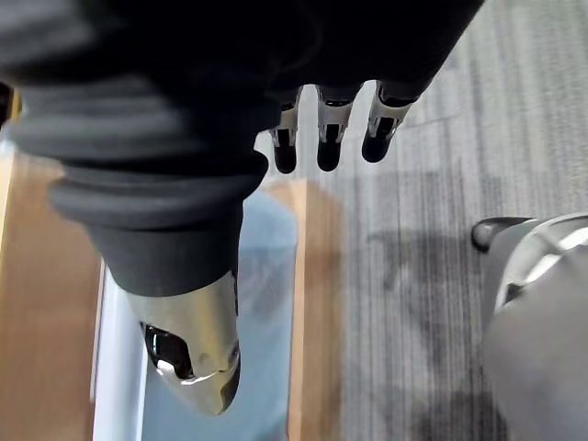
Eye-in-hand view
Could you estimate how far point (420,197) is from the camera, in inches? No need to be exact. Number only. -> 21
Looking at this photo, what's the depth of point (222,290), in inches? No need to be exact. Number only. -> 3
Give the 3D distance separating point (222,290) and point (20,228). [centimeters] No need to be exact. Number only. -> 17
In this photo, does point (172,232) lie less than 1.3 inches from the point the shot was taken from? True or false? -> false
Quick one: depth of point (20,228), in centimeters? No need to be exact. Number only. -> 17
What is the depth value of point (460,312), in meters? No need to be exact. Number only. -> 0.49
